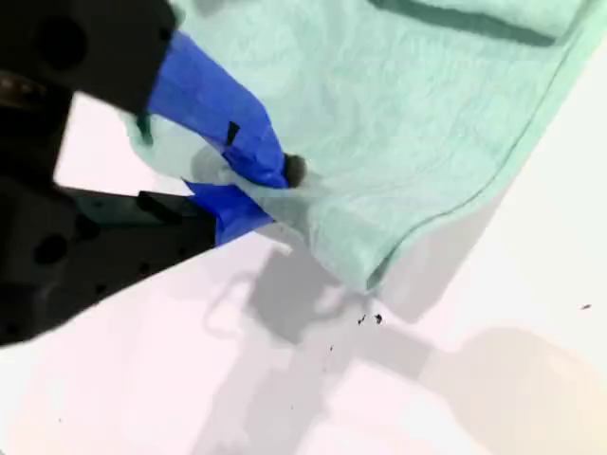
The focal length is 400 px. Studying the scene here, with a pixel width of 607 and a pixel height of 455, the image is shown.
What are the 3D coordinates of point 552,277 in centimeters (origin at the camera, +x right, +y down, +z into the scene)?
(6.7, 1.9, 12.3)

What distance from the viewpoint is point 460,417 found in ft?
0.44

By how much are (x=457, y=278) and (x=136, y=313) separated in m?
0.18

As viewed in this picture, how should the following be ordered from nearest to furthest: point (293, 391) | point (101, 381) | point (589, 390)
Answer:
point (589, 390) < point (293, 391) < point (101, 381)

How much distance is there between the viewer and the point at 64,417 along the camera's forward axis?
0.26m

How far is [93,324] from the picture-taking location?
0.25 m

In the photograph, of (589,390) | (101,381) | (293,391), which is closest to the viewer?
(589,390)

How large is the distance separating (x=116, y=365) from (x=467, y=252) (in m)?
0.21

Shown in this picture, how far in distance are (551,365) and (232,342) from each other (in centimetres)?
13.0

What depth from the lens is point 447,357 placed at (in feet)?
0.45

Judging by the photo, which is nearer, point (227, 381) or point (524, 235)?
point (524, 235)

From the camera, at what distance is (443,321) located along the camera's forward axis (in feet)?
0.46

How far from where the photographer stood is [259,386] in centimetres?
18.2

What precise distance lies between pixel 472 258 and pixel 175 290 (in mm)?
149

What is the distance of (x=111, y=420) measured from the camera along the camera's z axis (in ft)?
0.79

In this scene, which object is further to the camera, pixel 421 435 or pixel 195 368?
pixel 195 368

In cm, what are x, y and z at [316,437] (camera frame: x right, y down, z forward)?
(-0.3, 9.6, 16.5)

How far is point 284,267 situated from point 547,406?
10.6 cm

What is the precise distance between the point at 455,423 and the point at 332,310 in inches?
2.29

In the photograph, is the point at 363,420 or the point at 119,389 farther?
the point at 119,389

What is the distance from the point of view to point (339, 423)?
6.29 inches

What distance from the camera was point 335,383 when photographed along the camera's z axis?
0.16 m

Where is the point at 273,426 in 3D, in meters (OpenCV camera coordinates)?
(-0.022, 0.097, 0.177)
